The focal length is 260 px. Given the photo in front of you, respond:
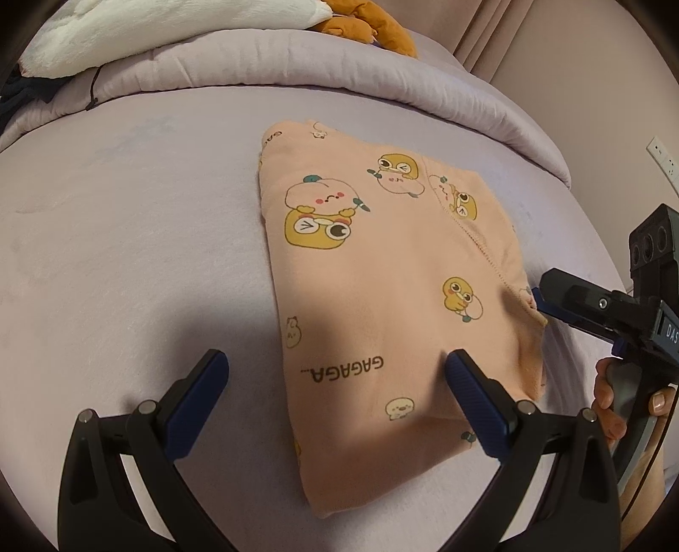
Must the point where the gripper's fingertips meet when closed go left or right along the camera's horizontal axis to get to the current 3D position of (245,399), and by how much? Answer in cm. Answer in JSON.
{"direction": "left", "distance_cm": 4.3}

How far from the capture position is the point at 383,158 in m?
0.179

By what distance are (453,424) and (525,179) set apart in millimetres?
436

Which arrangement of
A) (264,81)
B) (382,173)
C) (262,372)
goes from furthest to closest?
(264,81)
(382,173)
(262,372)

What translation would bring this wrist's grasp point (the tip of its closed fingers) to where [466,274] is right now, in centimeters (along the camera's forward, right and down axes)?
(0.6, 7.1, -3.7)

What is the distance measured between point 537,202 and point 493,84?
1.162 metres

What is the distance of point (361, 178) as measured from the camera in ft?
0.501

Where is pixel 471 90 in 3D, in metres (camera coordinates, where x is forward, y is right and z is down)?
(0.310, 0.217, -0.313)

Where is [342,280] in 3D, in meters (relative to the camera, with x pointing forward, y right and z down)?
(0.113, 0.000, 0.001)

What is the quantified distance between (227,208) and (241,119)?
0.421 ft

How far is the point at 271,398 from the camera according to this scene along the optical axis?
0.348 ft

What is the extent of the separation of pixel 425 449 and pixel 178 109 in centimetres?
35.8

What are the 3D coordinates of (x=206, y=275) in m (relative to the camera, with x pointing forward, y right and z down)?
(0.128, -0.073, -0.001)

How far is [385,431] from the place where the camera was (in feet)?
0.315

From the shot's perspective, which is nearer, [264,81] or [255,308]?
[255,308]

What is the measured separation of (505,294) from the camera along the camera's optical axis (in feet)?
0.451

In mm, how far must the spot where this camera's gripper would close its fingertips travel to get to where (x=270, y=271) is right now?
56

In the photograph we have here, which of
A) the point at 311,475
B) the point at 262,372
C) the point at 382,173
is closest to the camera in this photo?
the point at 311,475

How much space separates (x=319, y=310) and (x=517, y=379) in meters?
0.124

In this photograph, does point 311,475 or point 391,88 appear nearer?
point 311,475

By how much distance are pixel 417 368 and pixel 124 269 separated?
0.165 m

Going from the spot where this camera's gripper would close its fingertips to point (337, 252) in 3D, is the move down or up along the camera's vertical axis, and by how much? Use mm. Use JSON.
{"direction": "up", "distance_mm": 47}

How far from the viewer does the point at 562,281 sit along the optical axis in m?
0.096

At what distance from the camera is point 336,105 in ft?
0.872

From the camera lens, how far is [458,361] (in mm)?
93

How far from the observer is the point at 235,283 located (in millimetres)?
131
